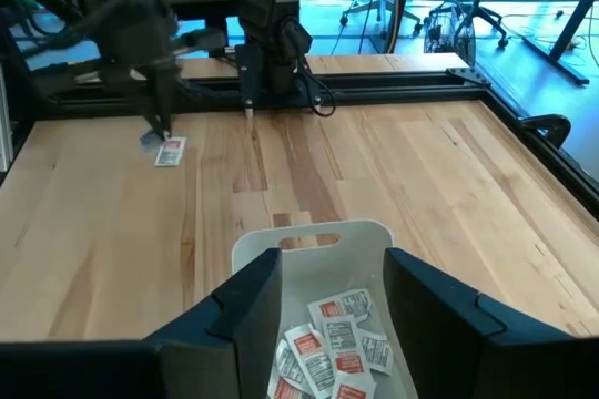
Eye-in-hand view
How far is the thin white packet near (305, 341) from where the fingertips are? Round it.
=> Around 9 in, I'd say.
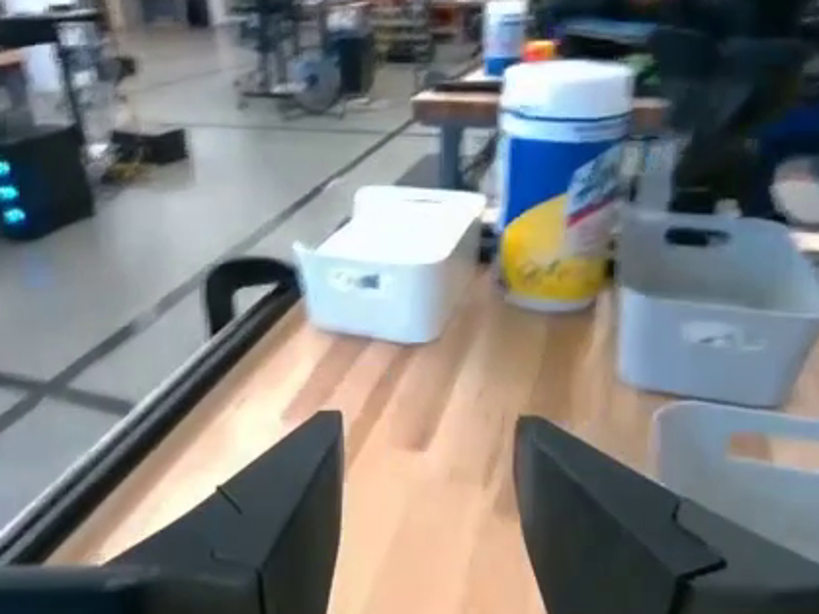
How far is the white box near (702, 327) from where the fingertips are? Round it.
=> Around 16 in, I'd say.
